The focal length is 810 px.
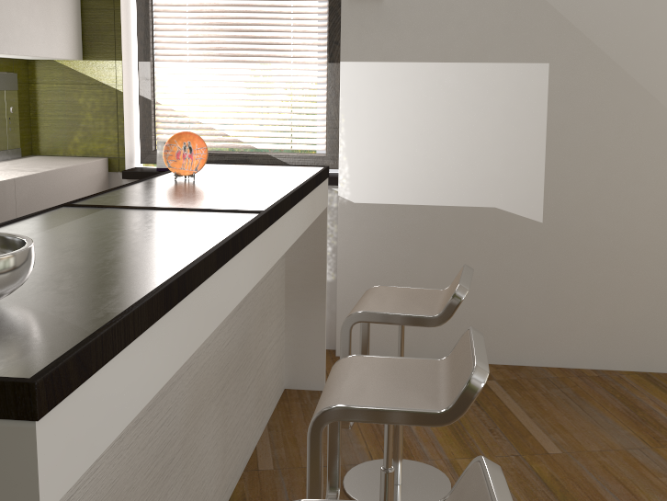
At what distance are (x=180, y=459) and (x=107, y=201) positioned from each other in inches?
34.0

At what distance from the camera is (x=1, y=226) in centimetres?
220

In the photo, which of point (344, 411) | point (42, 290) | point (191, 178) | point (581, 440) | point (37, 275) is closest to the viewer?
point (42, 290)

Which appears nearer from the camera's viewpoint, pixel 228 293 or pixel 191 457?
pixel 228 293

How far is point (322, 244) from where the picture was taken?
3.98m

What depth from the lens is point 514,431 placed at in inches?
144

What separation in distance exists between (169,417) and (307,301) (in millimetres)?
1791

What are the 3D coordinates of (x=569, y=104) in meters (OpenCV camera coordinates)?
(1.23, -0.77, 4.23)

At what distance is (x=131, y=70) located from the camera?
4734 mm

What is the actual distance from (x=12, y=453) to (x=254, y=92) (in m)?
3.82

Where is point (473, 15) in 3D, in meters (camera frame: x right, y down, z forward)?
(0.73, -1.22, 4.19)

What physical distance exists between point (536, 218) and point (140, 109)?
2.36 meters

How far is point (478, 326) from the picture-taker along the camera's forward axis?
452 centimetres

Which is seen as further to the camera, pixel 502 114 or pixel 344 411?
pixel 502 114

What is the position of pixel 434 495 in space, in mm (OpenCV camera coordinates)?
(378, 916, 3073)

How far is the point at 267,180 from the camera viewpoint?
3.33m

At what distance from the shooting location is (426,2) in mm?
4213

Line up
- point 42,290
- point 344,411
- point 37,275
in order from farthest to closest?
point 344,411, point 37,275, point 42,290

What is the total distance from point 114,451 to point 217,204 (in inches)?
38.4

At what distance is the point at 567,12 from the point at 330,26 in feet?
4.24

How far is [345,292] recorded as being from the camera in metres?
4.58

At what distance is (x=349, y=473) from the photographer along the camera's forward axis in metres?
3.23
